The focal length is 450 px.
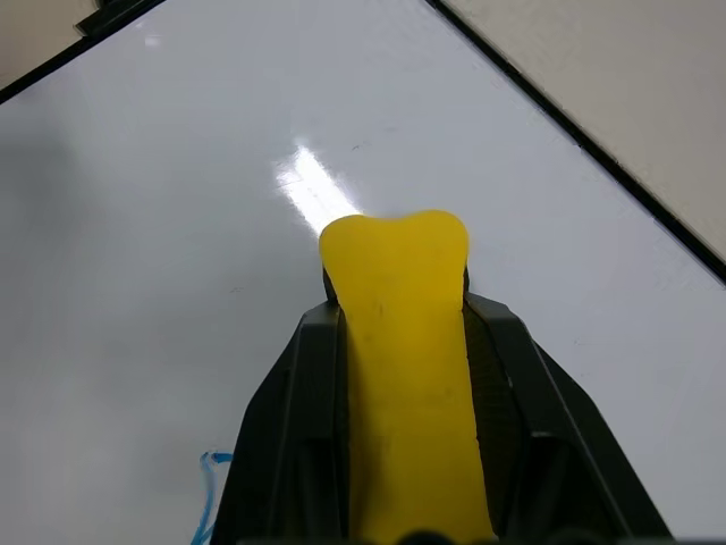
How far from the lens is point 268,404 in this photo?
68mm

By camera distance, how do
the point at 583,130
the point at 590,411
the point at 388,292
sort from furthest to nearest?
the point at 583,130
the point at 388,292
the point at 590,411

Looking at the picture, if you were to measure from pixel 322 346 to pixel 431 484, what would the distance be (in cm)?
3.2

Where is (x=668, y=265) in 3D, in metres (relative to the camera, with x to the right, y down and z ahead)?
(0.081, -0.002, 0.116)

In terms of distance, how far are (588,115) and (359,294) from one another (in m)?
0.091

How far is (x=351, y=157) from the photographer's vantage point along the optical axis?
13.7 cm

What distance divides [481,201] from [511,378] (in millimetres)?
70

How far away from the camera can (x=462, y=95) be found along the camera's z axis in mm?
136

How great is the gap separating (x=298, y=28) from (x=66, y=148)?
0.087 metres

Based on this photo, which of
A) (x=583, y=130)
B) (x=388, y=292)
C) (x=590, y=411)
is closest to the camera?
(x=590, y=411)

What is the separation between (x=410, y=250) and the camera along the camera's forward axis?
0.099m

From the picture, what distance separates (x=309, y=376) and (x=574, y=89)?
119 mm

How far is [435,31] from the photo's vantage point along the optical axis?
143 millimetres

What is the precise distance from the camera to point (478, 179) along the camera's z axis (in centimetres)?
12.9

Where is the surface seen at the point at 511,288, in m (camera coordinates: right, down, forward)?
(0.041, 0.004, 0.120)

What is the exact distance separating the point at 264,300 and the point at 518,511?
8.3 cm

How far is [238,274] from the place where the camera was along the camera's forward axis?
0.425 ft

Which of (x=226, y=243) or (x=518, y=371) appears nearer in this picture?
(x=518, y=371)

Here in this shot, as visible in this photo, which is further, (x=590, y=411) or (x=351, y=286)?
(x=351, y=286)

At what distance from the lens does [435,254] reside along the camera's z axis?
0.098m

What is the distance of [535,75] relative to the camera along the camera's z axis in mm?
135

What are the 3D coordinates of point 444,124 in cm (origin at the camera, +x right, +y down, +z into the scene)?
(2.6, -4.5, 13.5)

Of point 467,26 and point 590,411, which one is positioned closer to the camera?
point 590,411
